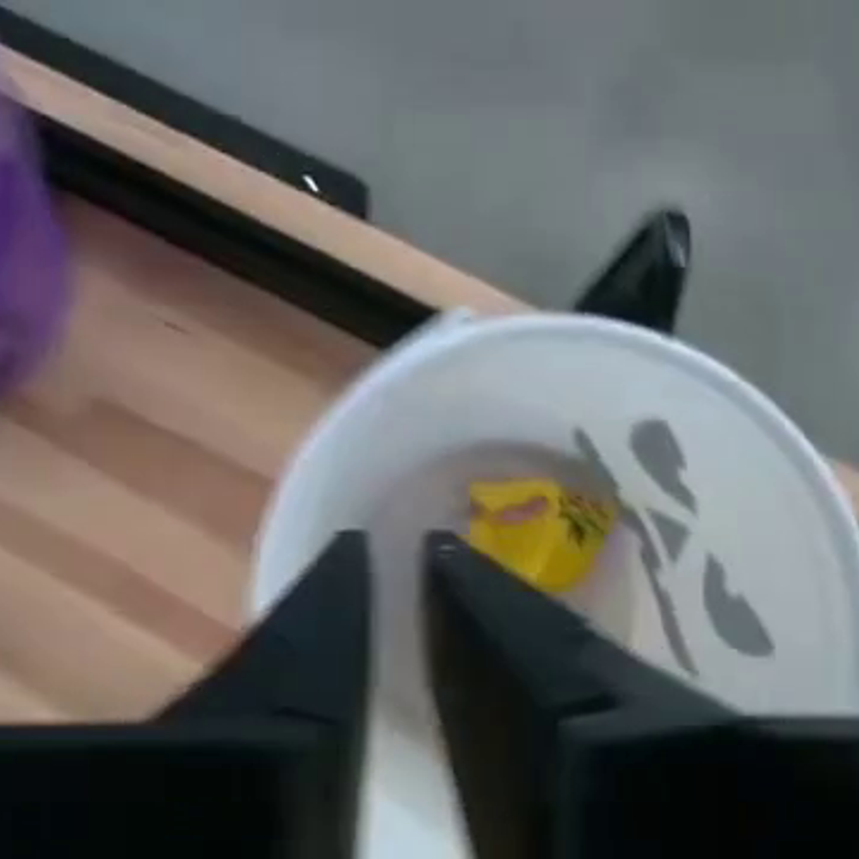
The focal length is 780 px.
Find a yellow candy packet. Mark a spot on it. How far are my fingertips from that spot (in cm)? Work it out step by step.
Where the fingertips would meet: pixel (408, 562), depth ≈ 10.9 cm
Yellow candy packet: pixel (542, 526), depth ≈ 27.6 cm
Ahead = object depth - fingertip depth = 27.6 - 10.9 = 16.7 cm
Right of the fingertips ≈ 6.4 cm
Down from the fingertips ≈ 1.6 cm
Total distance = sqrt(ahead^2 + right^2 + down^2) = sqrt(16.7^2 + 6.4^2 + 1.6^2) = 18.0 cm
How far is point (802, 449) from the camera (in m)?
0.184
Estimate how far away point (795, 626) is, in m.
0.202
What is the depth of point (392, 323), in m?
0.297
